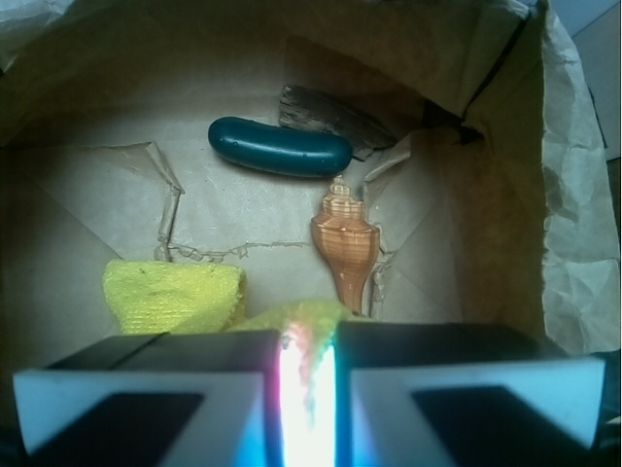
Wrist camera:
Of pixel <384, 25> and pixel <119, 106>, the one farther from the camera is pixel <119, 106>.
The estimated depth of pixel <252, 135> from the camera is 158 mm.
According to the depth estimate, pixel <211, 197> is 169 mm from the camera.
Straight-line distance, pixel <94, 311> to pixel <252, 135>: 118 mm.
